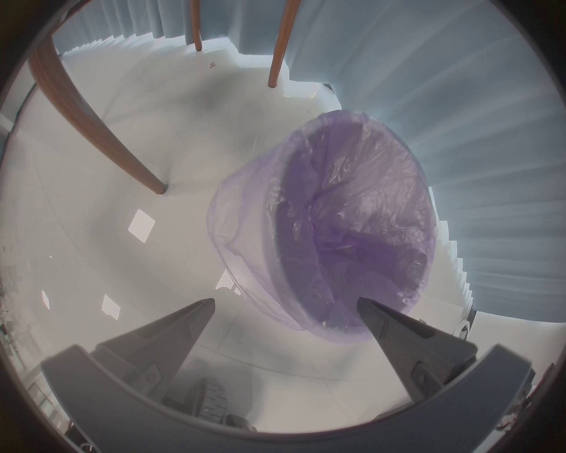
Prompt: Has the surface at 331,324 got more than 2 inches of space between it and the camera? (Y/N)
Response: Y.

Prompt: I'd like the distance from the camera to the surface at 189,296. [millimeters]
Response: About 292 millimeters.

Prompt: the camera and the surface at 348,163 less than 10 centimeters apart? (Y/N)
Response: N.

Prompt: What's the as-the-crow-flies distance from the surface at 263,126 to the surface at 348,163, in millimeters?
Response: About 300 millimeters.

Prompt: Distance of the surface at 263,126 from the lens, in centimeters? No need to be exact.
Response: About 35 centimeters.

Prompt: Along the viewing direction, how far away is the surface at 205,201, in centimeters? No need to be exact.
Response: About 31 centimeters.

